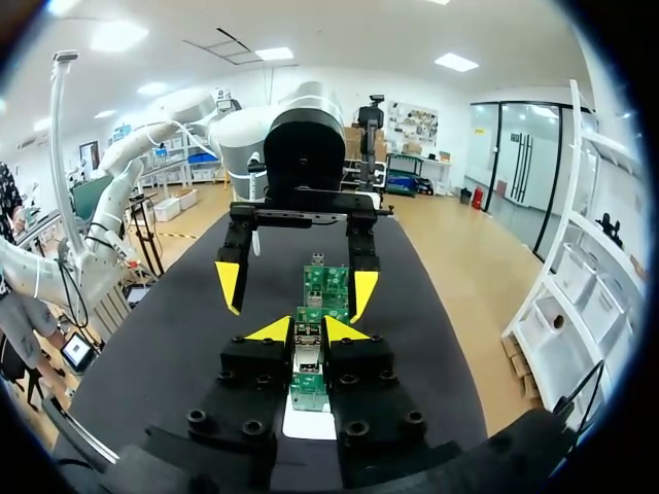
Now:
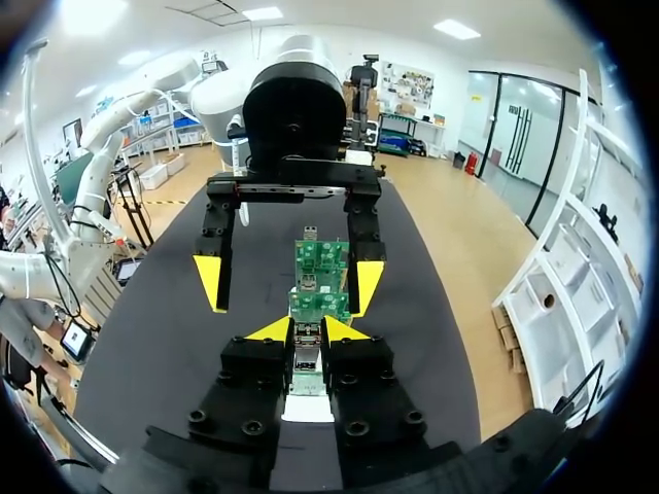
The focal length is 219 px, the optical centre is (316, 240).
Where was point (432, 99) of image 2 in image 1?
[437, 136]
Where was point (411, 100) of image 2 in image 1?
[417, 139]
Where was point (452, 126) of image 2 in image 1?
[457, 161]
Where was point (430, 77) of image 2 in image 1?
[435, 114]
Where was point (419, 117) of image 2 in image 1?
[425, 156]
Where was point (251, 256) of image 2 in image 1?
[262, 286]
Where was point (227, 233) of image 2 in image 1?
[245, 247]
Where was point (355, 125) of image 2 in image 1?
[363, 166]
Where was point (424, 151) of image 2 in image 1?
[431, 190]
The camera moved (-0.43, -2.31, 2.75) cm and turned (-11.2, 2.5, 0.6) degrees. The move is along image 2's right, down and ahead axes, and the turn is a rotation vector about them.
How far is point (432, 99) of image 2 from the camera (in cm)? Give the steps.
Same point in image 1: (437, 136)
Lens distortion: too large to triangulate
Depth ≈ 321.7 cm
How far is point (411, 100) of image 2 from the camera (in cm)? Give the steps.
Same point in image 1: (417, 139)
Lens distortion: too large to triangulate
Depth ≈ 329.6 cm
